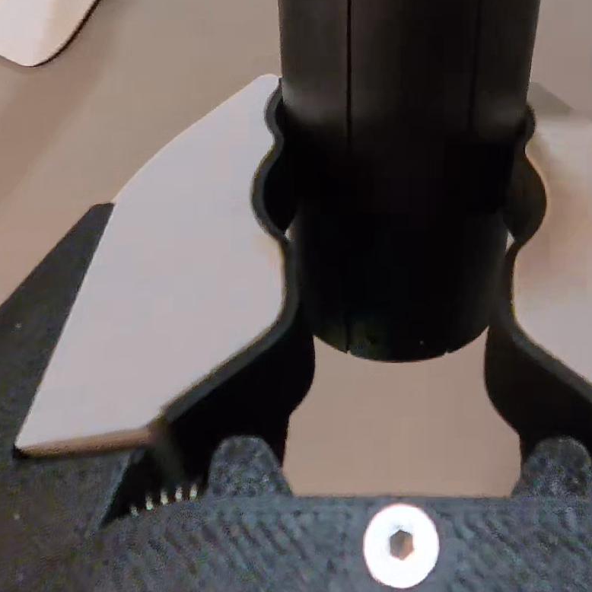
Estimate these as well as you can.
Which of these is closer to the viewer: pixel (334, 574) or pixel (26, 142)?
pixel (334, 574)
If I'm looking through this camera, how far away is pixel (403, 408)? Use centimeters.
20.5cm
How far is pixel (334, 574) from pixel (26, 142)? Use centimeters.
36.2cm
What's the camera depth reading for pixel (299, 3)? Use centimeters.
8.9cm
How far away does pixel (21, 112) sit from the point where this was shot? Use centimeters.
37.9cm
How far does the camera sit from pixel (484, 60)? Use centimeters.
8.5cm
